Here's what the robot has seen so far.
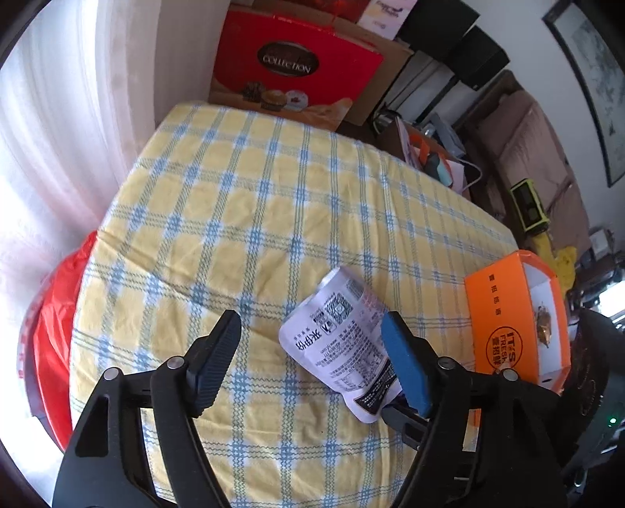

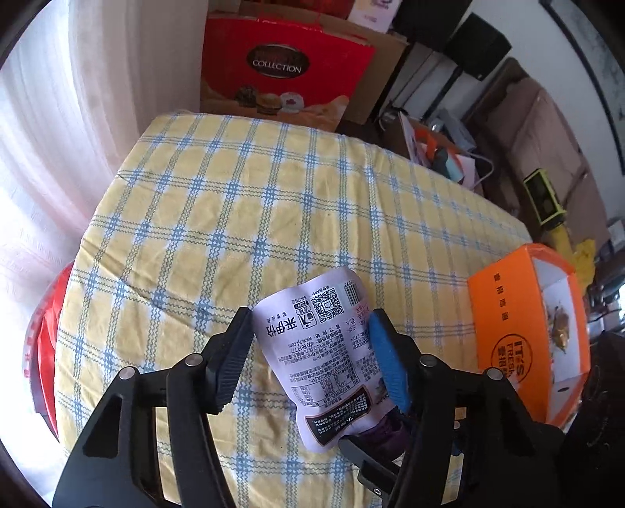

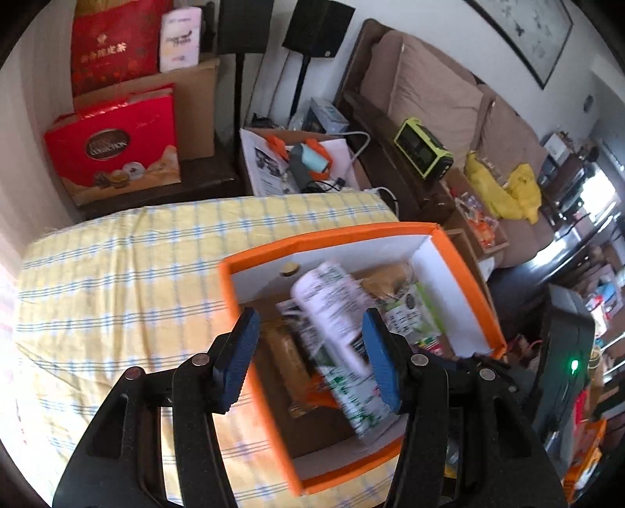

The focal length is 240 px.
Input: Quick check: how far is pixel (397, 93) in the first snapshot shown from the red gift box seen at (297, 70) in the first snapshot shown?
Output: 0.627 m
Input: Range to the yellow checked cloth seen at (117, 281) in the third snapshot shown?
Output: 0.197 m
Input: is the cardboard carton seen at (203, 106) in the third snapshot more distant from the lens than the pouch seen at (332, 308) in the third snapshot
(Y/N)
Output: Y
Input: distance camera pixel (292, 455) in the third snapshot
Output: 0.155 m
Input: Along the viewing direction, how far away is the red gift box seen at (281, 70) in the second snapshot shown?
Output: 0.356 m
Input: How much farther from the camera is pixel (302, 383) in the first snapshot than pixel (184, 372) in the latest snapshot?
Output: 0.066 m
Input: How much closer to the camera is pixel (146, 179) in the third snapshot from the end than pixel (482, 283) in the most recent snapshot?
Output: 0.290 m
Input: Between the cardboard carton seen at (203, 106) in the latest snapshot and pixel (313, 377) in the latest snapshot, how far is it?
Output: 0.587 m
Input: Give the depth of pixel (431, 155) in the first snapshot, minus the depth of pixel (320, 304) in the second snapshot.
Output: 0.498 m
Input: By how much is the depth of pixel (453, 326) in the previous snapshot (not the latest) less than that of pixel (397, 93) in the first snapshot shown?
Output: 0.597 m
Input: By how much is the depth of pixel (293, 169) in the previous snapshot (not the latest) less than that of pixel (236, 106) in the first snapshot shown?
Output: 0.236 m
